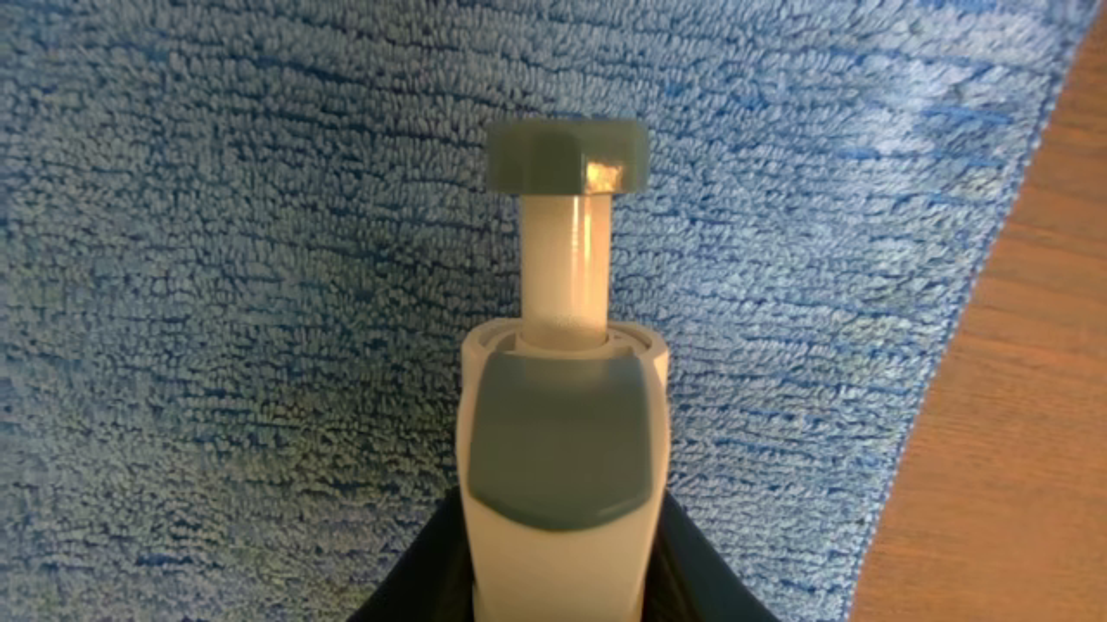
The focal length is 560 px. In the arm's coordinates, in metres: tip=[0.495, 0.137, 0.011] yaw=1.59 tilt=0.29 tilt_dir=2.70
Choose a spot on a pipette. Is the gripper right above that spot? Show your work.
Pipette: at (563, 467)
Spot straight below the gripper: (537, 473)
Error right in the picture ≈ 0.000 m
Error up in the picture ≈ 0.023 m
Picture right, in the arm's axes = (cos(yaw), sin(yaw)) = (cos(1.59), sin(1.59)) = (-0.019, 1.000)
Picture up, in the arm's axes = (-sin(yaw), cos(yaw)) = (-1.000, -0.019)
Move = error right × picture right + error up × picture up = 0.000 × (-0.019, 1.000) + 0.023 × (-1.000, -0.019) = (-0.023, 0.000) m
Goal = tip + move = (0.495, 0.137) + (-0.023, 0.000) = (0.472, 0.137) m
Distance to move = √((-0.023)² + 0.000²) = 0.023 m
Lined up (within 0.02 m)? 0.023 ≥ 0.02, so no
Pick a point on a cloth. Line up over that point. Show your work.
Cloth: at (227, 311)
Spot straight below the gripper: (537, 473)
Error right in the picture ≈ -0.056 m
Error up in the picture ≈ 0.034 m
Picture right, in the arm's axes = (cos(yaw), sin(yaw)) = (cos(1.59), sin(1.59)) = (-0.019, 1.000)
Picture up, in the arm's axes = (-sin(yaw), cos(yaw)) = (-1.000, -0.019)
Move = error right × picture right + error up × picture up = -0.056 × (-0.019, 1.000) + 0.034 × (-1.000, -0.019) = (-0.033, -0.057) m
Goal = tip + move = (0.495, 0.137) + (-0.033, -0.057) = (0.462, 0.080) m
Distance to move = √((-0.033)² + (-0.057)²) = 0.066 m
Lined up to begin with (within 0.02 m)? 0.066 ≥ 0.02, so no
